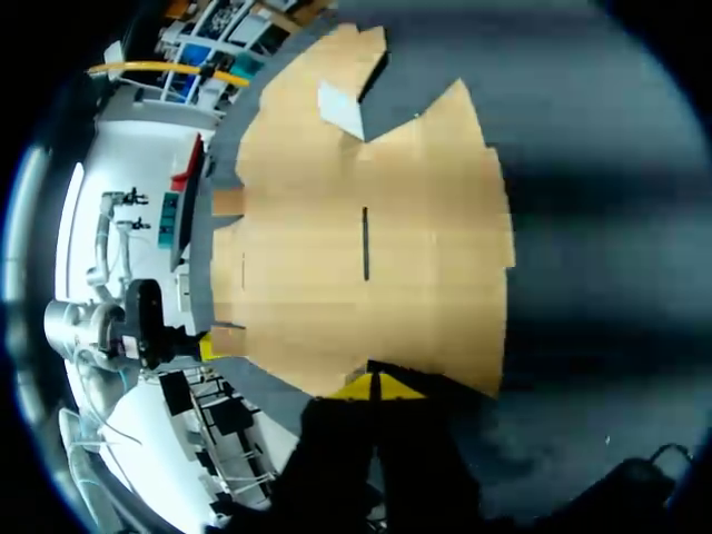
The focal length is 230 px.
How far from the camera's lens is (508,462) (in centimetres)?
8.3

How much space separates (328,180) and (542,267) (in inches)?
5.74

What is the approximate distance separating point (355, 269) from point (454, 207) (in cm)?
6.9

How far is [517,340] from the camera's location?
0.09 meters

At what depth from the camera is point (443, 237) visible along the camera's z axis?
4.22 inches

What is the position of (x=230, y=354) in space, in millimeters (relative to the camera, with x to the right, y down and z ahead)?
(-168, 81, 232)

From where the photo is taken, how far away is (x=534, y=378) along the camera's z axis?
0.08 metres

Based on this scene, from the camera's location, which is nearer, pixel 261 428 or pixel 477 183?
pixel 477 183

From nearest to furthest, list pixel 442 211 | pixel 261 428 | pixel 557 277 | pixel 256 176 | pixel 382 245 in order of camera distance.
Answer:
pixel 557 277 → pixel 442 211 → pixel 382 245 → pixel 256 176 → pixel 261 428

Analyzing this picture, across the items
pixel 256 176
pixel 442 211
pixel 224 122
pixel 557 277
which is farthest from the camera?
pixel 224 122

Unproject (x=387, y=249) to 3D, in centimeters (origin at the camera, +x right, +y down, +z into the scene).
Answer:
(0.8, -2.0, 12.7)

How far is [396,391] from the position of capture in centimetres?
9.0

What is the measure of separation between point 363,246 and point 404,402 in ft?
0.30

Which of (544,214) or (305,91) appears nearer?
(544,214)

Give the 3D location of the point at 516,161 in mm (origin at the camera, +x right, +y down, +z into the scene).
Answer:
(67, -58, 82)

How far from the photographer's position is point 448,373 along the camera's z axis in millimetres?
106

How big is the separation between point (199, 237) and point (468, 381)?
2.057ft

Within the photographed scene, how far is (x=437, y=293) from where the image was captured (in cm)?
11.0

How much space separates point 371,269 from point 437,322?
49mm

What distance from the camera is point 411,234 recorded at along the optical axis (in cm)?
11.8

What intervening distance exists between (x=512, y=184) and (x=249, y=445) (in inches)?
166.17

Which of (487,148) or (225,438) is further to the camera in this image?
(225,438)

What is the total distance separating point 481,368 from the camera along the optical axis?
0.316ft
